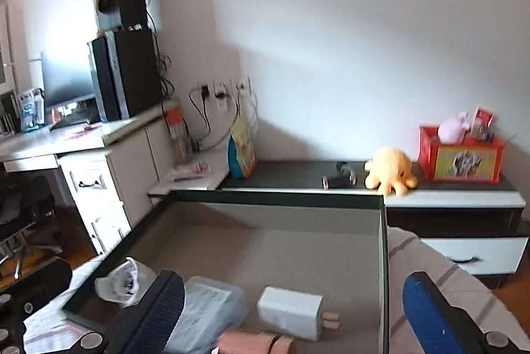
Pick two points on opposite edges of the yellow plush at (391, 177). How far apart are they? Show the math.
Actual size ≈ 17.0 cm
Endpoints: (391, 147), (391, 195)
Apparent size = 195 − 147 = 48 px
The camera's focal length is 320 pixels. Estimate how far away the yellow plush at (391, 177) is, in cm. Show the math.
Depth = focal length × actual size ÷ apparent size = 320 × 17.0 ÷ 48 = 113.3 cm
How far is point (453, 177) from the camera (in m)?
1.12
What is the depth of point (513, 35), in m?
0.99
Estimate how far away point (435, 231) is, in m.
1.03
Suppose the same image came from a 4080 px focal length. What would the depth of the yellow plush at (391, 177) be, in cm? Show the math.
Depth = focal length × actual size ÷ apparent size = 4080 × 17.0 ÷ 48 = 1445.0 cm
